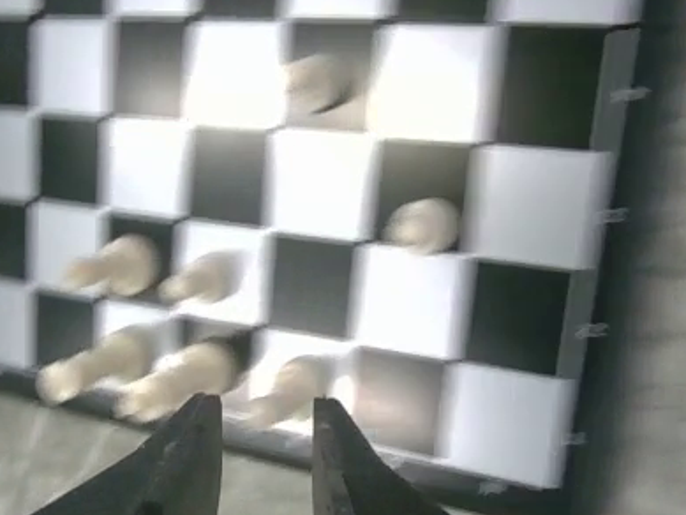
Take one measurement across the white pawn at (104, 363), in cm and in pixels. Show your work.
True span ≈ 4.1 cm
Edge pixels: (37, 390), (152, 344)
Apparent span = √((152 - 37)² + (390 - 344)²) = 124 px
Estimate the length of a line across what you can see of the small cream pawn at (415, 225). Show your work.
True span ≈ 2.0 cm
Edge pixels: (388, 225), (457, 225)
Apparent span = 457 - 388 = 69 px
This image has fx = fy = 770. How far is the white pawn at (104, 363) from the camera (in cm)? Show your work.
Depth = focal length · true span / apparent span = 770 · 4.1 / 124 = 25.5 cm
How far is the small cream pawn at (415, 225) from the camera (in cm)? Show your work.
Depth = focal length · true span / apparent span = 770 · 2.0 / 69 = 22.3 cm
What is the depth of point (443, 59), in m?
0.21
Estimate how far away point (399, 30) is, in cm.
21.8
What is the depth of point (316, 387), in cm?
24.6
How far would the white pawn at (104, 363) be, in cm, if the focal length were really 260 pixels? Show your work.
Depth = focal length · true span / apparent span = 260 · 4.1 / 124 = 8.6 cm
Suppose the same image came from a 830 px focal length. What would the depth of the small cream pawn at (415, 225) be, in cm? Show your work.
Depth = focal length · true span / apparent span = 830 · 2.0 / 69 = 24.1 cm
